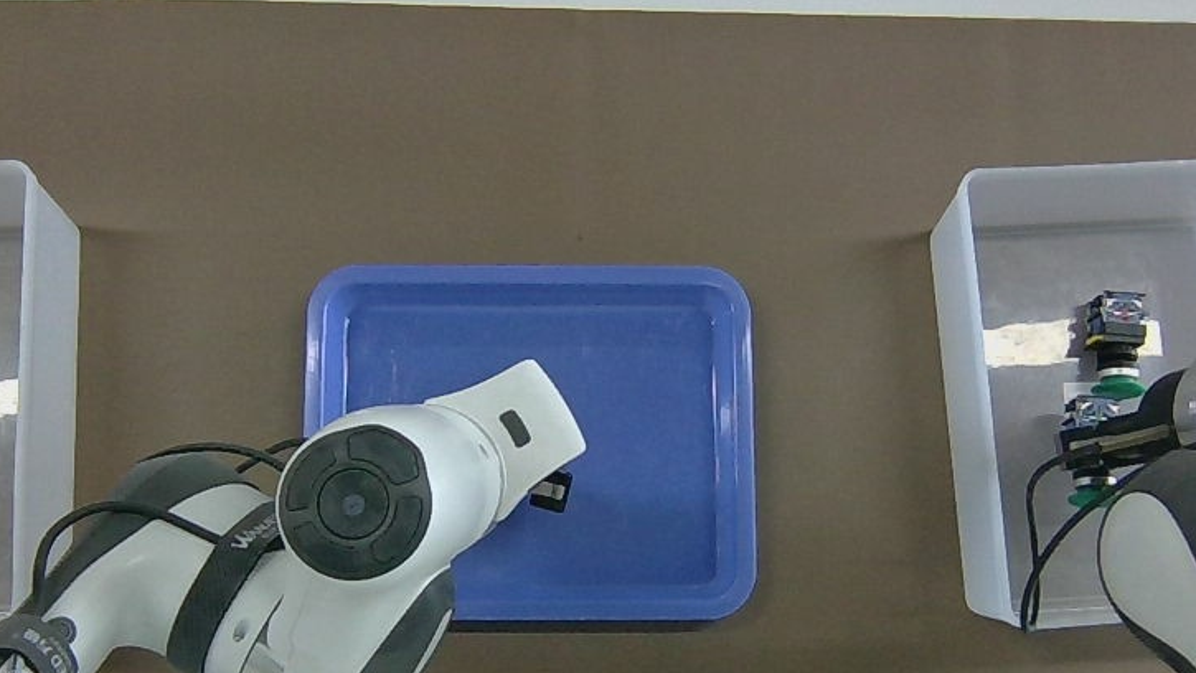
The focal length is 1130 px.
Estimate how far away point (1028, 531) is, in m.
0.760
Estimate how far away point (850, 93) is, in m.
0.926
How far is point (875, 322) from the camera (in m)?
0.894
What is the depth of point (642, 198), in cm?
91.0
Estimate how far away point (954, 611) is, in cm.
86.3
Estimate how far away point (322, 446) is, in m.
0.518
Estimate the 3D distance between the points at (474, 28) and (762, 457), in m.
0.422
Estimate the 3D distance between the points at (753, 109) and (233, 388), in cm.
47.4
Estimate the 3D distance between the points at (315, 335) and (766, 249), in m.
0.360
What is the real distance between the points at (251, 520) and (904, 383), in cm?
53.9
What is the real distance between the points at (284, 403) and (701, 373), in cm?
32.7
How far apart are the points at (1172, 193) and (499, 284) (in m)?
0.537
